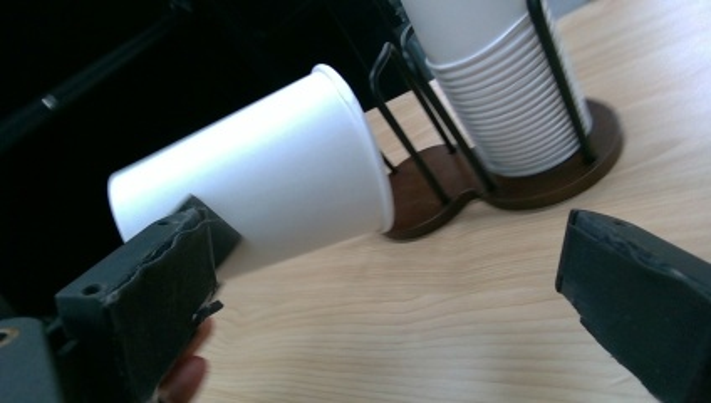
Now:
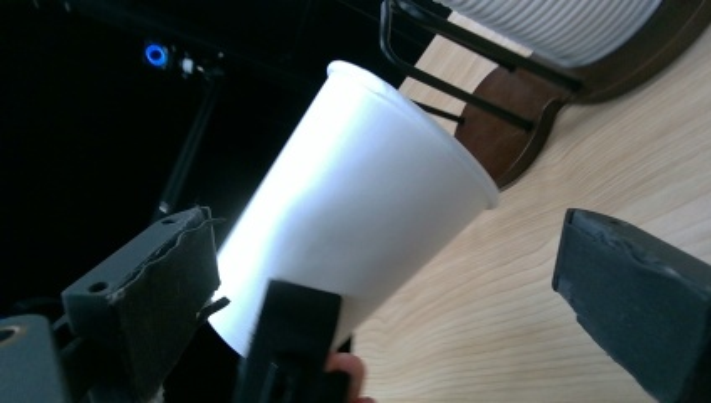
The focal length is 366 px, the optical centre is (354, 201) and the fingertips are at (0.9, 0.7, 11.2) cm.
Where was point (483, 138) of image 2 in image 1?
[406, 194]
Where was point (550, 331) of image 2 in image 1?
[391, 368]
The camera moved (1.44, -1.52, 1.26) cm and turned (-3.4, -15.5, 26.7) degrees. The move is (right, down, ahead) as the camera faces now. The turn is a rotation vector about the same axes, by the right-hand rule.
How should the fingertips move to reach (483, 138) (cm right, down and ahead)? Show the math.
Match in image 1: (406, 194)
Lens distortion: small
Corrected for the turn = (406, 194) rotated by (3.4, 15.5, -26.7) degrees = (495, 123)
Parallax in y = 123 − 138 = -15 px
Pixels from centre = 123 − 201 = -78 px
Depth = (focal length × move down − pixels from centre × move ahead) / parallax = (366 × (-1.52) − (-78) × 1.26) / (-15) = (-556.32 − (-98.28)) / (-15) = -458.04 / (-15) = 30.5 cm
Right of the camera = (x − centre x) × depth / focal length = (483 − 354) × 30.5 / 366 = 10.8 cm
Down from the camera = (y − centre y) × depth / focal length = (138 − 201) × 30.5 / 366 = -5.2 cm
Offset = (right, down, depth) − fingertips = (10.8, -5.2, 30.5) − (0.9, 0.7, 11.2) = (9.9, -5.9, 19.3) cm
Between the fingers? no
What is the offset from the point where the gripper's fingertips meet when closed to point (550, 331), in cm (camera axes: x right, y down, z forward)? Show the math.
Match in image 1: (391, 368)
Lens distortion: small
Corrected for the turn = (391, 368) rotated by (3.4, 15.5, -26.7) degrees = (565, 297)
Parallax in y = 297 − 331 = -34 px
Pixels from centre = 297 − 201 = 96 px
Depth = (focal length × move down − pixels from centre × move ahead) / parallax = (366 × (-1.52) − 96 × 1.26) / (-34) = (-556.32 − 120.96) / (-34) = -677.28 / (-34) = 19.9 cm
Right of the camera ≈ 10.8 cm
Down from the camera ≈ 7.2 cm
Offset = (right, down, depth) − fingertips = (10.8, 7.2, 19.9) − (0.9, 0.7, 11.2) = (9.9, 6.5, 8.7) cm
Between the fingers? no
